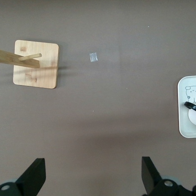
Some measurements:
what is distance between the point at 170,112 and the small pale scrap located at 93,58
Reply in plain English.
The point at 170,112 and the small pale scrap located at 93,58 sit about 13.3 inches from each other.
What distance separates the small pale scrap located at 93,58 from the camera? Reply in plain English.
The range from the camera to the small pale scrap located at 93,58 is 23.0 inches.
Please compute the straight-line distance between the point at 104,175 and the point at 79,117. Reply in plain English.
Measured in 3D, the distance from the point at 104,175 to the point at 79,117 is 9.7 inches.
